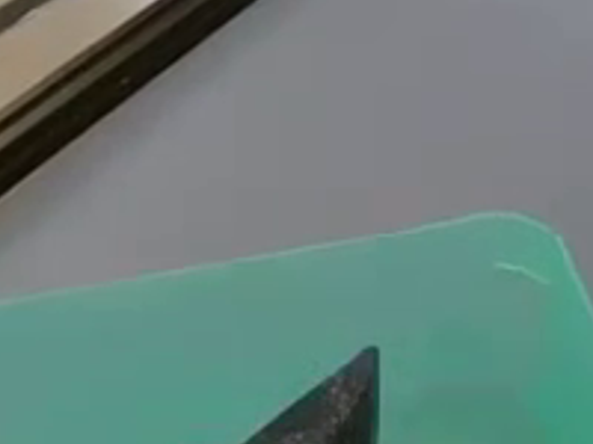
What depth would a depth sensor at the camera report for the teal bin at pixel (452, 306) (cm)? Roughly is fine. 29
Distance from the teal bin at pixel (452, 306) to the point at (179, 362) (cm)? Roughly is fine. 8
Is the point at (526, 72) nearer the camera than the point at (179, 362), or is it the reverse? point at (179, 362)
How far back from the lens is the point at (45, 347) (cm)? Roughly is fine. 28
Tell me if the point at (588, 179) is farther away than the point at (404, 368). Yes
How far apart, point to point, are the point at (588, 179) and the point at (378, 250) (cm)? Roughly is fine. 14
From where the camera stands, is the point at (458, 152) or the point at (378, 250) closer? point at (378, 250)
How long would a straight line from the point at (404, 368) to the point at (526, 72) be (cm)? Roughly is fine. 18
